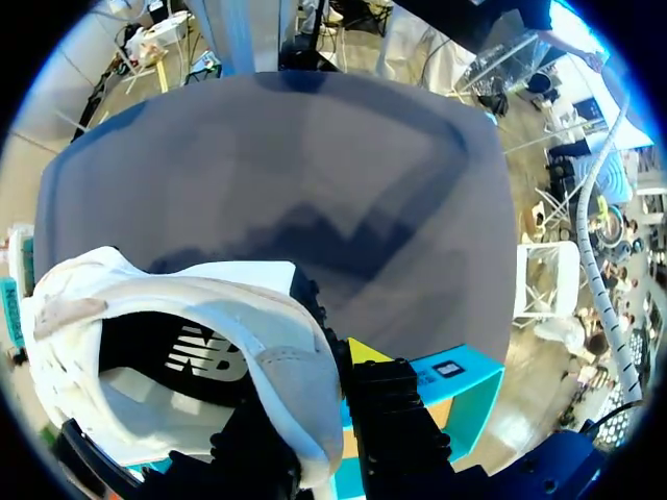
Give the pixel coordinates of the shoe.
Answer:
[199, 355]

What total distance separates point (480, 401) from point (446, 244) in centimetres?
38.9

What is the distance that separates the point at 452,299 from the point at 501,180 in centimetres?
37.3

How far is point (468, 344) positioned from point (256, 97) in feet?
2.412

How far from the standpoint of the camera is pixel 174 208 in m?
0.322

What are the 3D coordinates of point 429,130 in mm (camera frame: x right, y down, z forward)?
(224, -284, 408)

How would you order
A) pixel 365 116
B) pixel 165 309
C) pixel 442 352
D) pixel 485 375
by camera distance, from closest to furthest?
pixel 165 309
pixel 485 375
pixel 365 116
pixel 442 352

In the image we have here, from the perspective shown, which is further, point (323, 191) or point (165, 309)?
point (323, 191)

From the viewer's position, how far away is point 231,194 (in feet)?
1.121

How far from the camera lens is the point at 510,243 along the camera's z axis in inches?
18.18

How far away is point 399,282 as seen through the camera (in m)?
0.398

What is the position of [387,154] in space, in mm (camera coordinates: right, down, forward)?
(109, -196, 390)

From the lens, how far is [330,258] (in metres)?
0.374

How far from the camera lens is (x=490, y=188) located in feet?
1.455

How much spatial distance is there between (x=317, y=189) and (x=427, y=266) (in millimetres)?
258

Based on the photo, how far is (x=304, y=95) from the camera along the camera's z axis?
358mm

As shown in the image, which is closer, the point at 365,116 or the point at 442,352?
the point at 365,116

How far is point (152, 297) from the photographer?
0.072m
